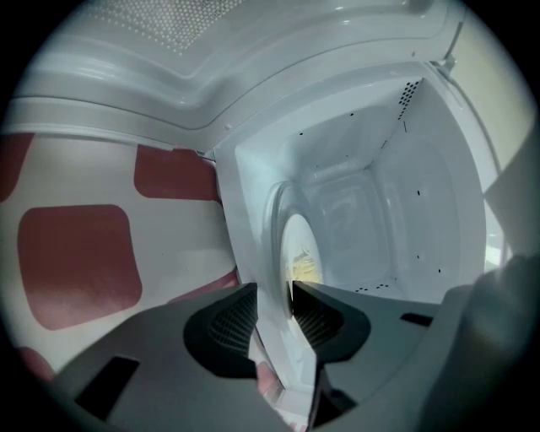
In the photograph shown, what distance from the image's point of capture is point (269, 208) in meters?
0.128

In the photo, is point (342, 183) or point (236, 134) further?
point (342, 183)

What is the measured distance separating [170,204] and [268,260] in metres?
0.100

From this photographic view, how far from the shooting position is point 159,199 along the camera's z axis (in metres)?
0.081

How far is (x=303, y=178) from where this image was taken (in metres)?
0.266

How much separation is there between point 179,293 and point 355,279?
364 millimetres

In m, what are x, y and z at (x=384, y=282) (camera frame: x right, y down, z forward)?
(0.273, 0.154, 0.230)

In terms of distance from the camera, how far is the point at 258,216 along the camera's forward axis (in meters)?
0.113

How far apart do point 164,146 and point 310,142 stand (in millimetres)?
170

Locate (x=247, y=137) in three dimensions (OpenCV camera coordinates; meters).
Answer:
(-0.020, -0.070, 0.097)

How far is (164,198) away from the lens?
8.4 cm

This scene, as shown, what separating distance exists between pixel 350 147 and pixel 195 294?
28.7cm

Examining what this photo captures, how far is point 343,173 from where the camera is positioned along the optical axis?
269mm

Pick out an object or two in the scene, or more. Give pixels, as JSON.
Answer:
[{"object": "white plate", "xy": [303, 245]}]

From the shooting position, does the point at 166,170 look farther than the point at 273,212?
No

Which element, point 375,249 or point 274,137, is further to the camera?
point 375,249

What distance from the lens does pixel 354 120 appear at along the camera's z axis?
0.371 ft

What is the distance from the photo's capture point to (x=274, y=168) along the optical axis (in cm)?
16.5
